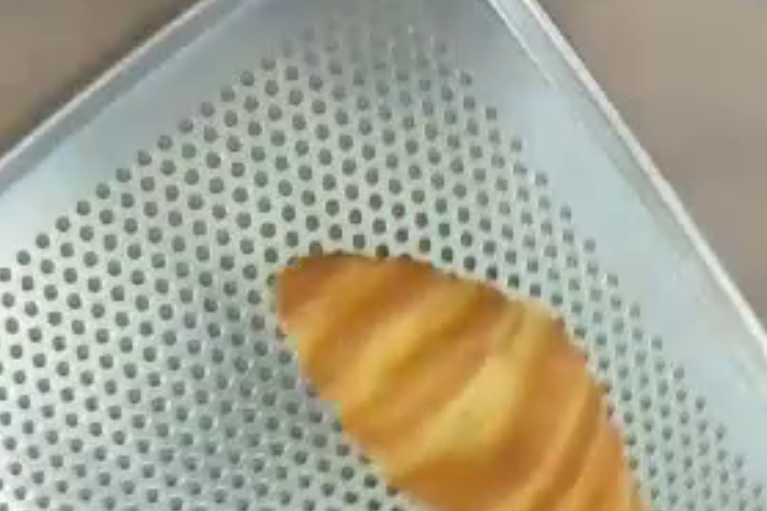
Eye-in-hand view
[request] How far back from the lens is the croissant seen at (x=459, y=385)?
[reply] 278 mm
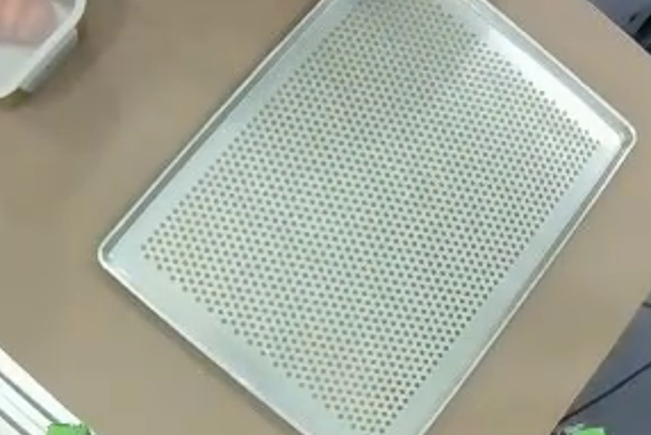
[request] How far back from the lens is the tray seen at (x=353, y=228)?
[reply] 703 mm
